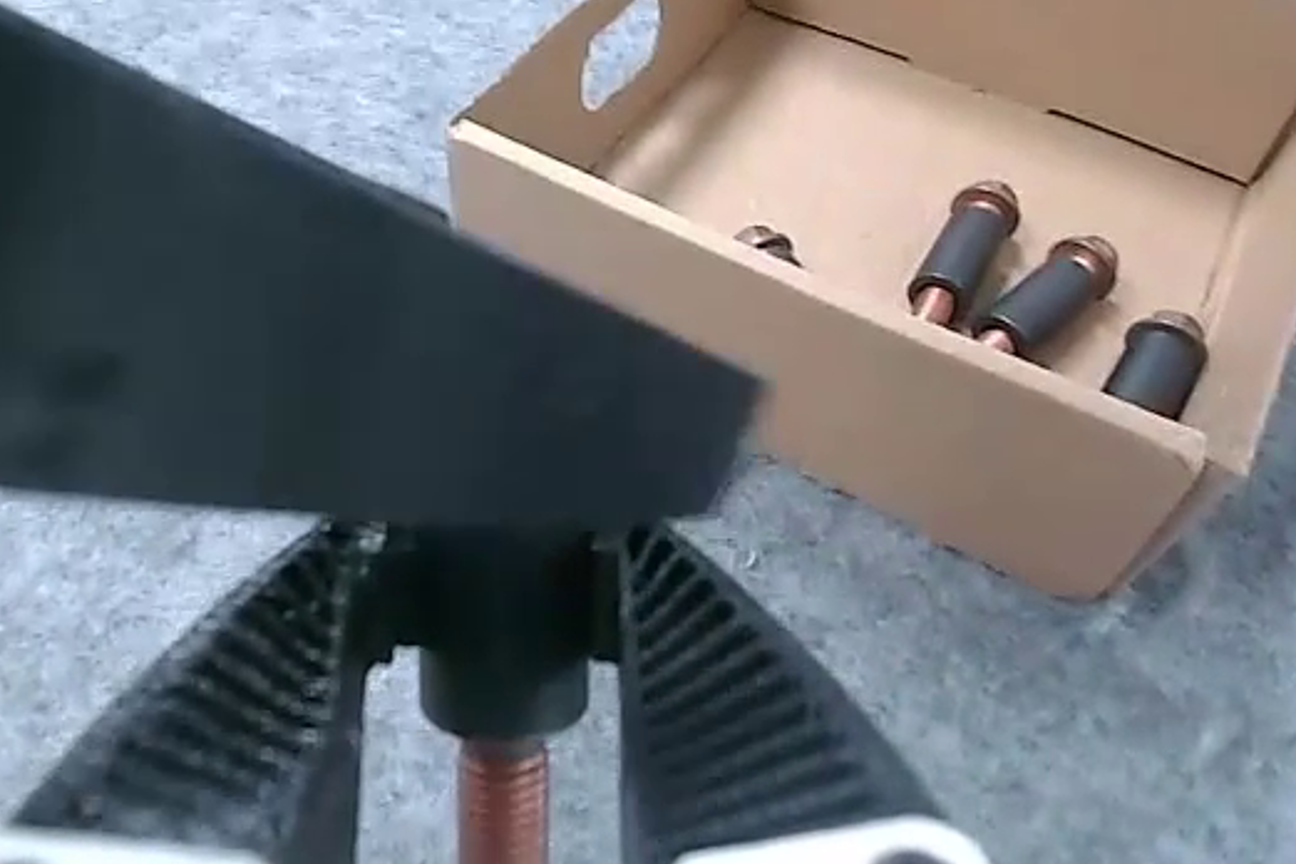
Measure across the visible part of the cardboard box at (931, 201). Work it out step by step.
Actual size ~ 19.4 cm
Opposite edges: (525, 55), (1294, 332)
Size in the image = sqrt((1294 - 525)**2 + (332 - 55)**2) = 817 px
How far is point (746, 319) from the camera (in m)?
0.263
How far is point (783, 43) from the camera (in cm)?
40.0
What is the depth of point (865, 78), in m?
0.386
